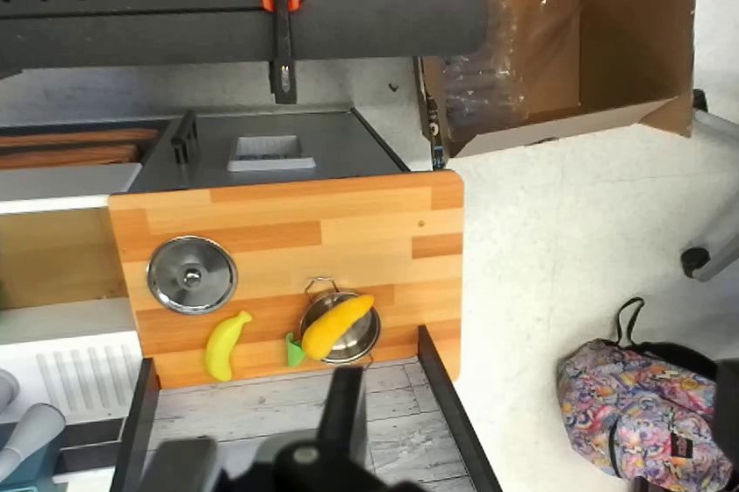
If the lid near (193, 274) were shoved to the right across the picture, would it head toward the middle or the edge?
the middle

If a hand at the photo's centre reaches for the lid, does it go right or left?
left

